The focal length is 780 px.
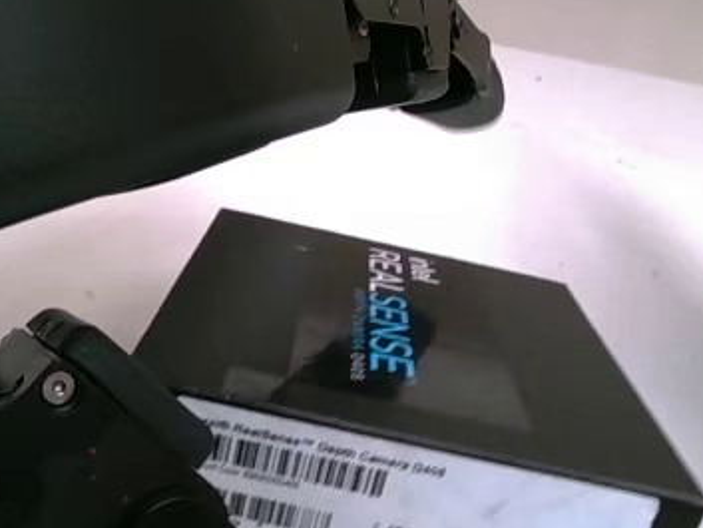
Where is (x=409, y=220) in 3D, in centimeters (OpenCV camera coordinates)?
(2.6, -2.0, 36.3)

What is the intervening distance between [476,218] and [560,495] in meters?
0.264

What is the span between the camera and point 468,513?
0.410ft

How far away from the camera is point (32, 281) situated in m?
0.255

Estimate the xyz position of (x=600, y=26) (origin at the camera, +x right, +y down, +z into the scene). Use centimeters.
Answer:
(20.5, -19.6, 66.8)

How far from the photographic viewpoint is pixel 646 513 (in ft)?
0.437

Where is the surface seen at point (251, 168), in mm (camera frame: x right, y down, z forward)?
(-48, -46, 374)

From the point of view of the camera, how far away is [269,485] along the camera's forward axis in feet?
0.398

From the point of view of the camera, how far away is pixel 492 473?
0.403 feet

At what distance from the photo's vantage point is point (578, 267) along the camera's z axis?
1.182 ft

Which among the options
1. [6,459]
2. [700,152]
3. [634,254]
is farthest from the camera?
[700,152]

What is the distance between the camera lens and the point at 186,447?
91 mm

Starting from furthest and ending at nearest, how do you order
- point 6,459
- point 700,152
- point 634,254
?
point 700,152, point 634,254, point 6,459

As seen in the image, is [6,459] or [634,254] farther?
[634,254]

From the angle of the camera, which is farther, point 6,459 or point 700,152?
point 700,152

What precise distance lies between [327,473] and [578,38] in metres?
0.625

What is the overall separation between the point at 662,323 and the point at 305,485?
249mm

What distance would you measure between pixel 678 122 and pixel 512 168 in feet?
0.717

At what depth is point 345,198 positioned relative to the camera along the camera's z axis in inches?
14.51

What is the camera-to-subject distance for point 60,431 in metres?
0.082

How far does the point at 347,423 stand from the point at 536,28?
612 millimetres

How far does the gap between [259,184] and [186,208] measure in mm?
47
